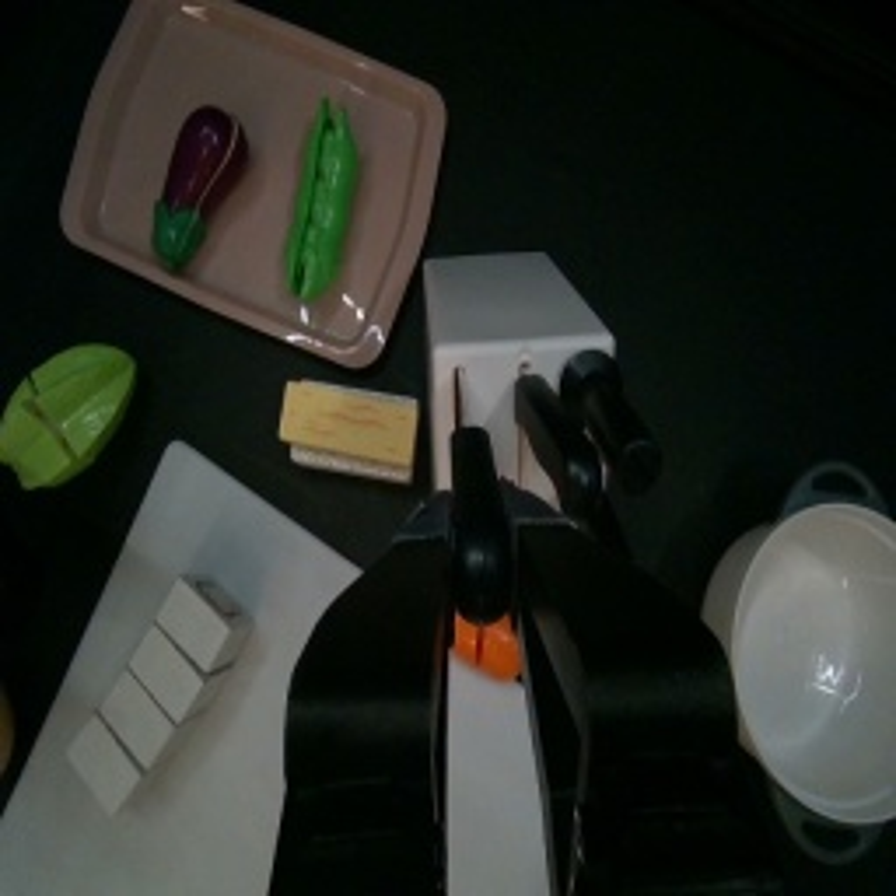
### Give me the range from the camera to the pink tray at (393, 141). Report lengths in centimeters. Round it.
36 cm

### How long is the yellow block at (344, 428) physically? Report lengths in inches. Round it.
3 in

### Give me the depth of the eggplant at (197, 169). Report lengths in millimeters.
324 mm

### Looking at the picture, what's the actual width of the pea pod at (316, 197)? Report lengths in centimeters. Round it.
3 cm

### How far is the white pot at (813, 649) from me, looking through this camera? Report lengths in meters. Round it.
0.32 m

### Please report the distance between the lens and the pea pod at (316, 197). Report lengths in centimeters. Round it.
33 cm

